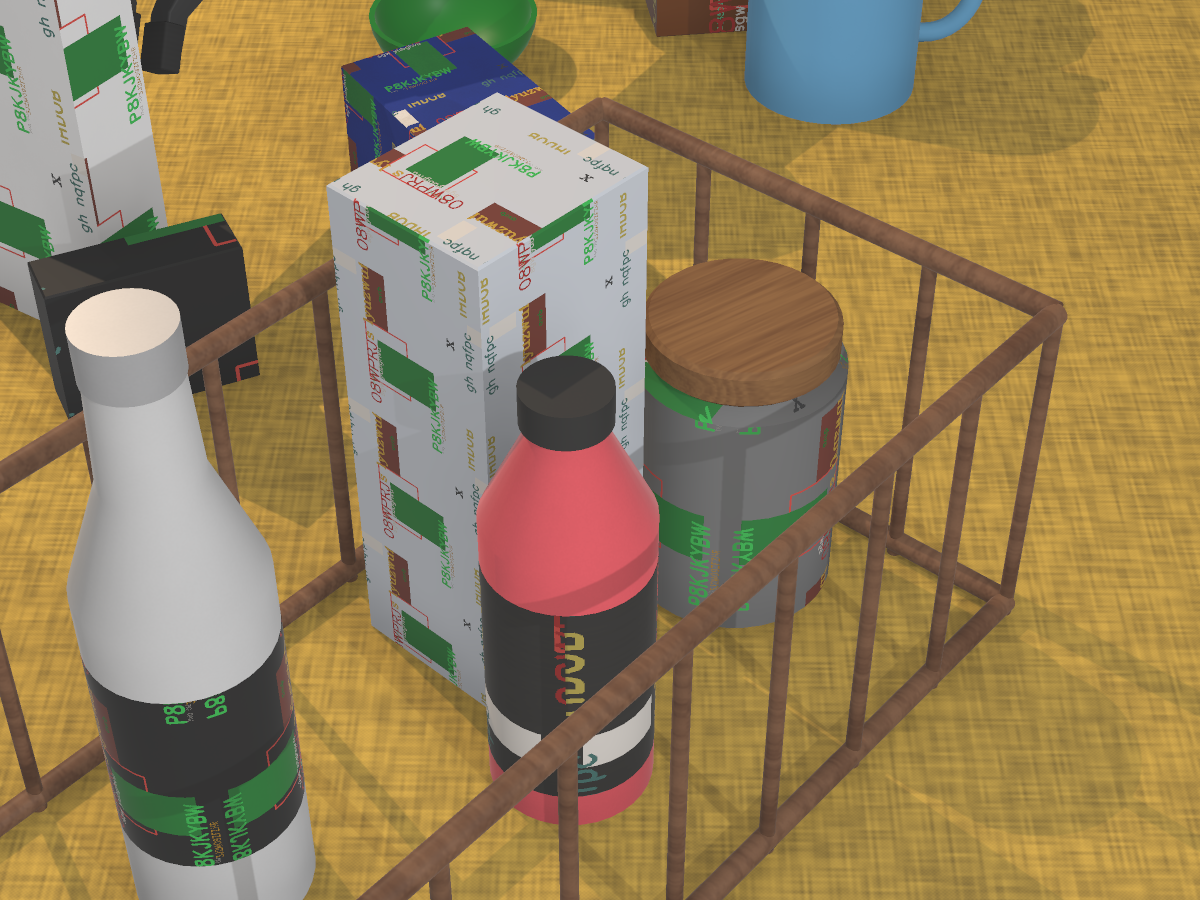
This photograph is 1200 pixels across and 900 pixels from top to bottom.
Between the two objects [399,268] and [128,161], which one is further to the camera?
[128,161]

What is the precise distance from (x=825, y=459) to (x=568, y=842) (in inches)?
8.38

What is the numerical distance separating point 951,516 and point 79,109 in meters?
0.384

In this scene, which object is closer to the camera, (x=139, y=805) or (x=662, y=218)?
(x=139, y=805)

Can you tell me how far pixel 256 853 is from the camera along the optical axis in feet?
2.154

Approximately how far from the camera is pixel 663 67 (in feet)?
3.606

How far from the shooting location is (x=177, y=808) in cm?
63.3

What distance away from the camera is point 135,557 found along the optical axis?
578 millimetres

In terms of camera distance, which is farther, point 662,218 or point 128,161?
point 662,218

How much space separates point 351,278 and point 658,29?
490 mm

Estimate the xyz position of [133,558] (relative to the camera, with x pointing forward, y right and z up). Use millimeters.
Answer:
(578, -130, -30)

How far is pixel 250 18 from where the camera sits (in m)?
1.139

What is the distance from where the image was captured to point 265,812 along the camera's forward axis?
0.649 metres

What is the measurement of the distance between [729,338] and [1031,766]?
185 millimetres

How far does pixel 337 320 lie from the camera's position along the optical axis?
3.057 ft

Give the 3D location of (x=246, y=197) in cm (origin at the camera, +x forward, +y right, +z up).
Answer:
(100.6, -17.1, 12.2)

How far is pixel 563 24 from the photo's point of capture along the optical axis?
1.134m
